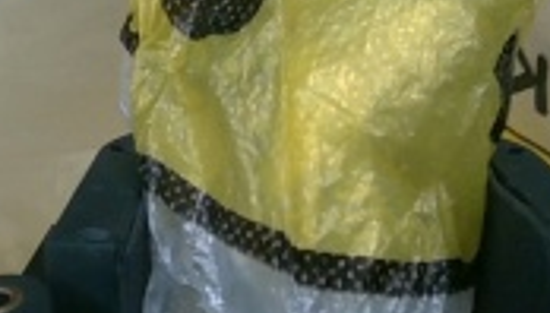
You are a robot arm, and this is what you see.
Operator: Distance, the point at column 361, row 194 to the point at column 396, row 86? Use mm. Just the number.
Robot: 12
Operator: How much distance separates the camera from the point at column 323, row 232? Use mm. Just the number.
Robot: 74
Operator: From this vantage point, how far off is the point at column 396, row 86? Use mm. Just the number.
Robot: 73
Operator: Depth of the point at column 96, row 194 from the viewer? Use mm. Just the number.
Robot: 80
Operator: Let me know the depth of the point at column 194, row 134. Use mm. Just the number.
Robot: 80
Operator: Could you tell me how far apart the point at column 194, row 134 and the point at column 485, row 26 really are? Use mm. Just the number.
Robot: 34
